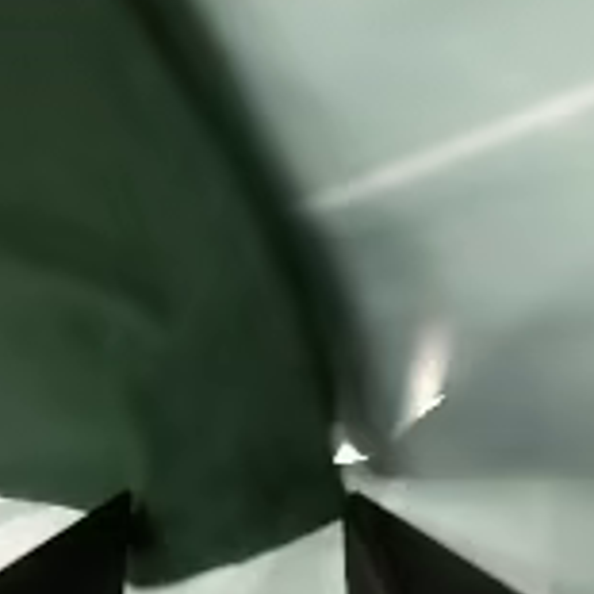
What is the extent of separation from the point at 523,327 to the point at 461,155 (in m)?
0.032

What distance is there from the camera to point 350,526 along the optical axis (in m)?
0.181

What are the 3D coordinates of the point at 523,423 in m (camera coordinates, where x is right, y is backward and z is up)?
(0.041, -0.162, -0.023)

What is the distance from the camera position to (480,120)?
13.3 centimetres

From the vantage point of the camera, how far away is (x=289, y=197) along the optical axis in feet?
0.511

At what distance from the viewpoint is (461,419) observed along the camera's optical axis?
0.168 meters

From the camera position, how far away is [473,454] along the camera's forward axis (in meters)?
0.172

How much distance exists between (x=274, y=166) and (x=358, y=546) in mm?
77

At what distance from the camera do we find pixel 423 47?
0.131m

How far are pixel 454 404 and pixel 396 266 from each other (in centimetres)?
3.1

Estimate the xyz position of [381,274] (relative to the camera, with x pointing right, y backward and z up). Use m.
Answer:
(0.015, -0.157, 0.004)

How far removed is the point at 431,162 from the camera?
140 mm

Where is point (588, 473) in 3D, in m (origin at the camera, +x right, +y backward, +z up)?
(0.053, -0.162, -0.032)

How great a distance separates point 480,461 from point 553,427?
0.018m

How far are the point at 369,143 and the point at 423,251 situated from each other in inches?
0.81

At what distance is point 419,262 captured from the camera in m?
0.152

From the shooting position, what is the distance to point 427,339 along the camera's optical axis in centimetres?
16.0
